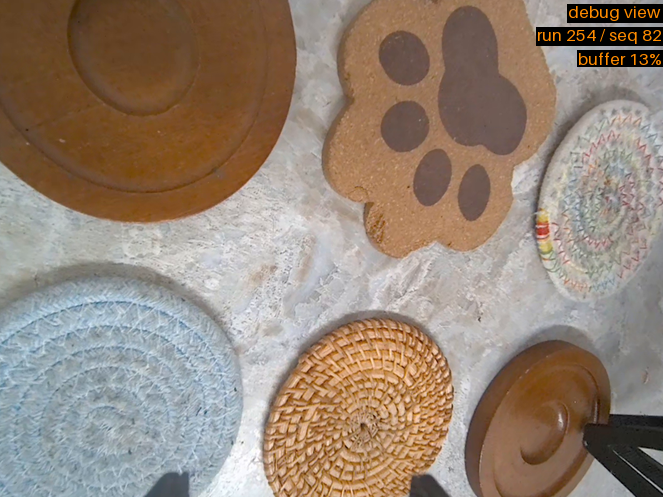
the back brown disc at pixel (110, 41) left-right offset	left by 6.1 centimeters
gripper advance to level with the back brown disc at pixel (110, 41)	9.2 centimeters
